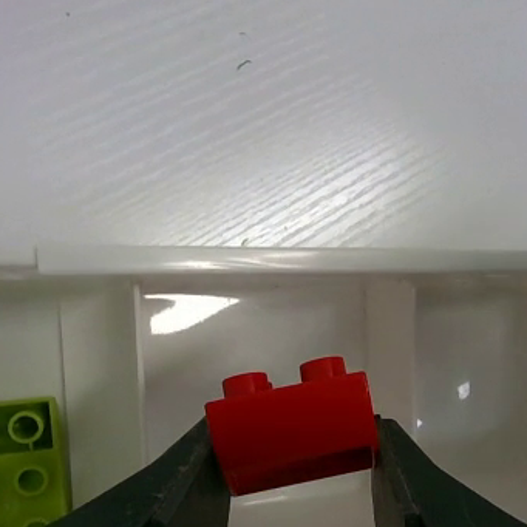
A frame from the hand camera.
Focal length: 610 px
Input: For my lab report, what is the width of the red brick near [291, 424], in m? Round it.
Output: Roughly 0.02 meters.
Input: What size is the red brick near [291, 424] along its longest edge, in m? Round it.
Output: Roughly 0.03 meters.
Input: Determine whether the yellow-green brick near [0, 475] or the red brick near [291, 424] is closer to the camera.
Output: The red brick.
